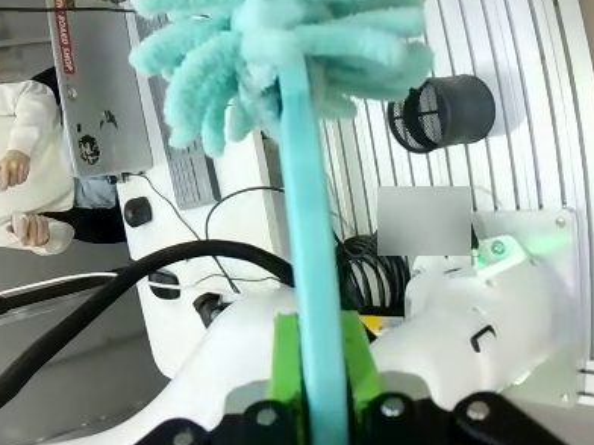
Prompt: Which is closer: the point at (26, 330), the point at (103, 133)?
Response: the point at (103, 133)

Prompt: Compare the point at (56, 410) with the point at (494, 248): which one is closer to the camera?
Response: the point at (494, 248)

Prompt: In the actual world, the point at (76, 412) is how far from the point at (103, 133)?
Response: 1.98 m

